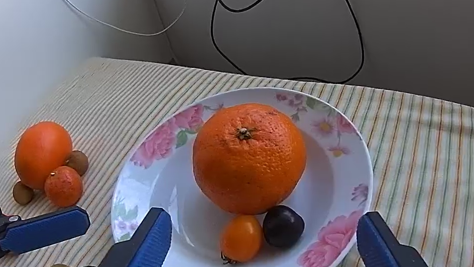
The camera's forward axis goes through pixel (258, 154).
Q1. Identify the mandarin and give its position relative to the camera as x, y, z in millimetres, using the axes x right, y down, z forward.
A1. [-178, 46, 231]

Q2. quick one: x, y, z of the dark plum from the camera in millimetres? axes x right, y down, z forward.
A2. [12, 53, 171]

